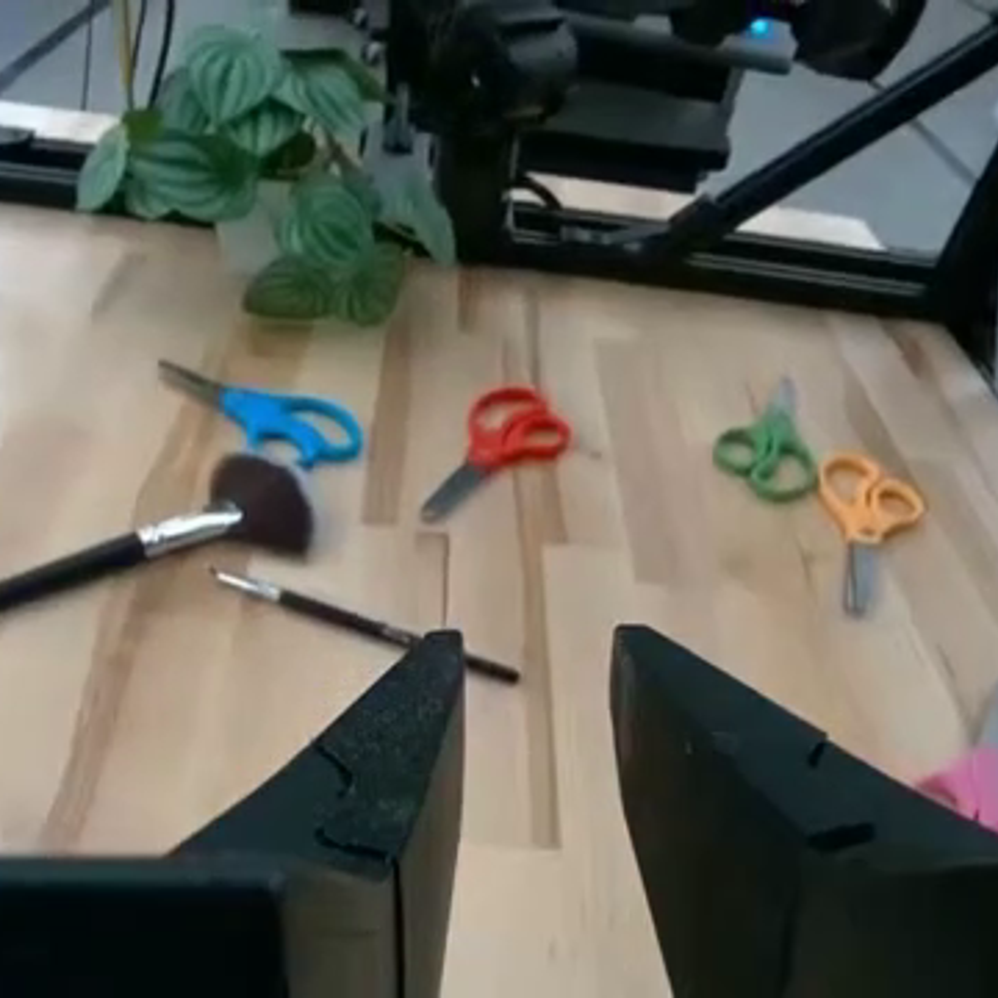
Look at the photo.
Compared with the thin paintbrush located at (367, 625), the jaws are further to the right in the image.
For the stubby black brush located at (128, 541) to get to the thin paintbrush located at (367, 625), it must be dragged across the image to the right.
